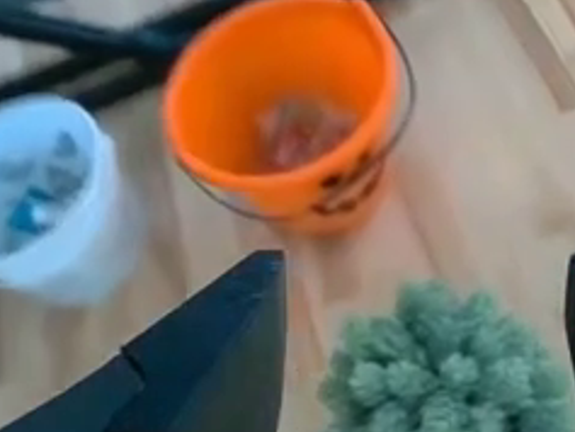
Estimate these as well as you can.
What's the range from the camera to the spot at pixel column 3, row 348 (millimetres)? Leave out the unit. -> 677
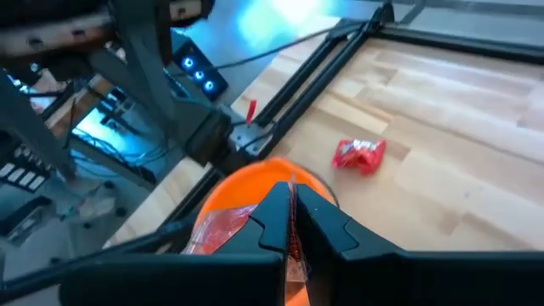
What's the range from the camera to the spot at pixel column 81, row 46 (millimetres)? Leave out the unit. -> 153
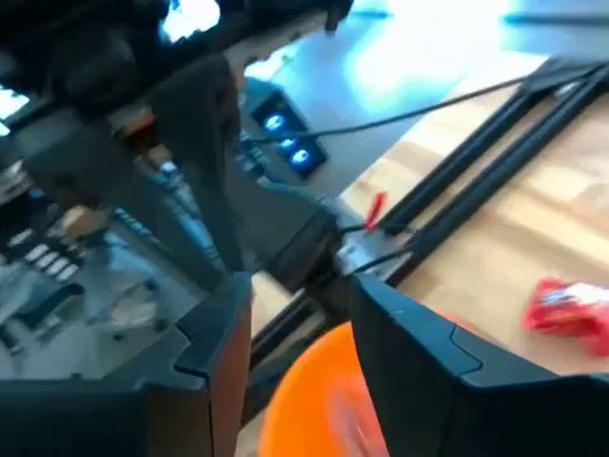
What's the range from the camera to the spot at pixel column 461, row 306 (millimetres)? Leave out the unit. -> 408
